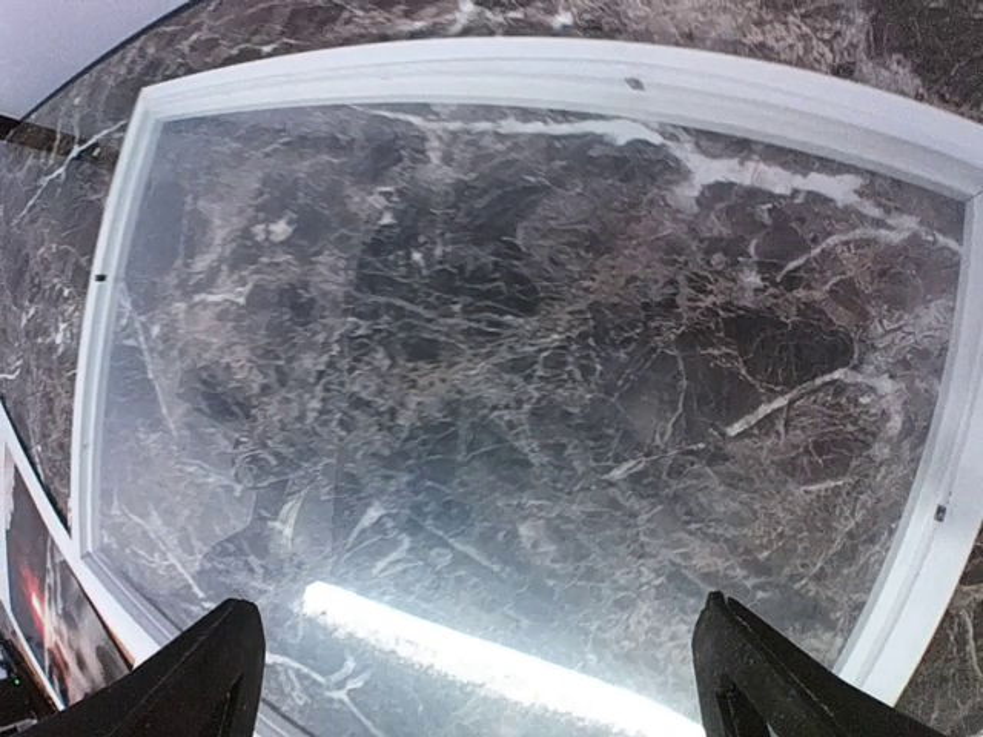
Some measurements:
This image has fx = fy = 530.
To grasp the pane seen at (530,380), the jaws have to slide right.
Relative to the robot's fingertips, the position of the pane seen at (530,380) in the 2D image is higher.
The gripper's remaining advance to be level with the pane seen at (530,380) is 9 centimetres.
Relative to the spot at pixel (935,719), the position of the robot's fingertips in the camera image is higher.
